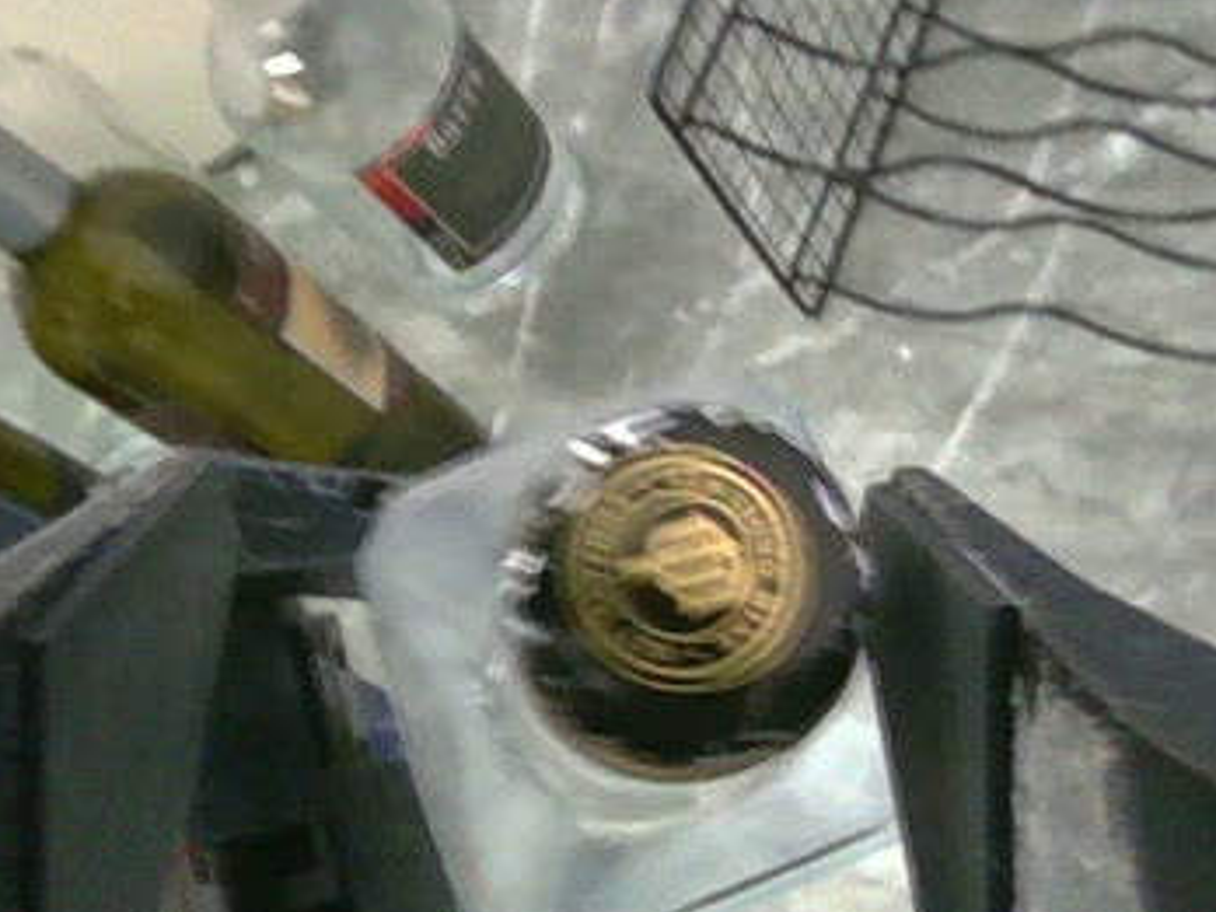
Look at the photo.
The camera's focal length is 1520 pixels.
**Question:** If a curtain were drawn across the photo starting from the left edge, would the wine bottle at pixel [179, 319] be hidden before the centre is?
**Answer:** yes

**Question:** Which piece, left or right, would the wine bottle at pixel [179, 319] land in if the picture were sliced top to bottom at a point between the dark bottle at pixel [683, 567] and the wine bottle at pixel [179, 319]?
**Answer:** left

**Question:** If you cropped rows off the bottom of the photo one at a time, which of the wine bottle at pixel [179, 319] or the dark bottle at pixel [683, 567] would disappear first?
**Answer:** the dark bottle

